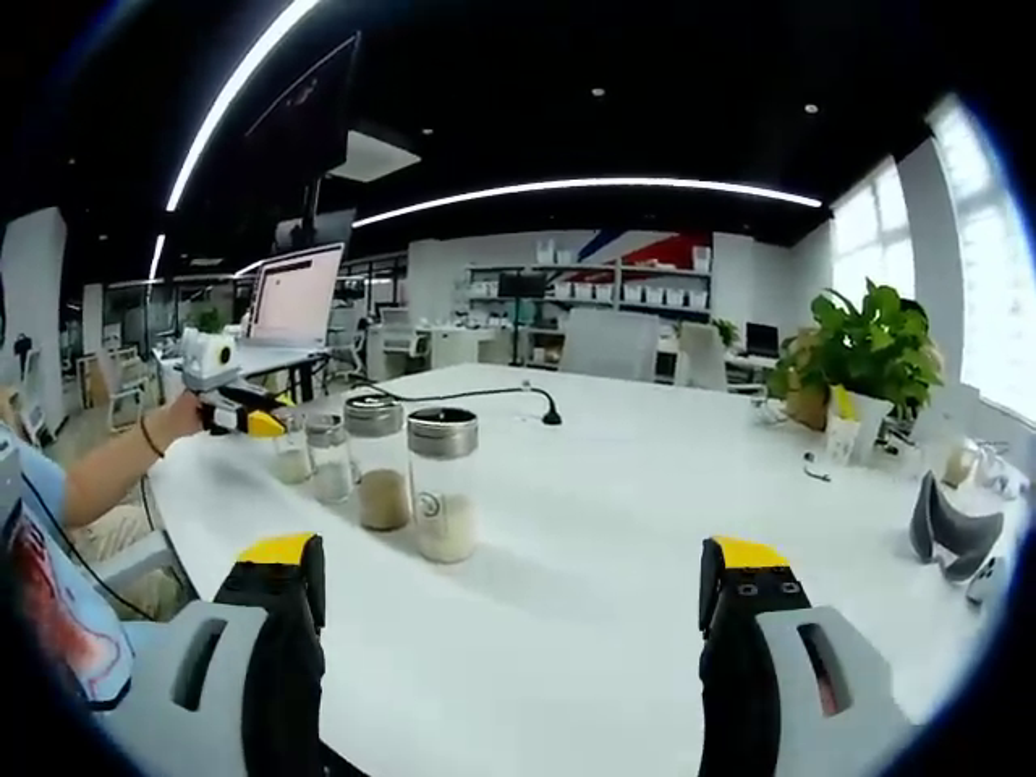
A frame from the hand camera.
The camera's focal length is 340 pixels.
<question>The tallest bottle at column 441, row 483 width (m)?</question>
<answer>0.05 meters.</answer>
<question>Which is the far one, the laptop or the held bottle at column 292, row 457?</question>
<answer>The laptop.</answer>
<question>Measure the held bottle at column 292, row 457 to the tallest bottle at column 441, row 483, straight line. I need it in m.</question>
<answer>0.24 meters.</answer>
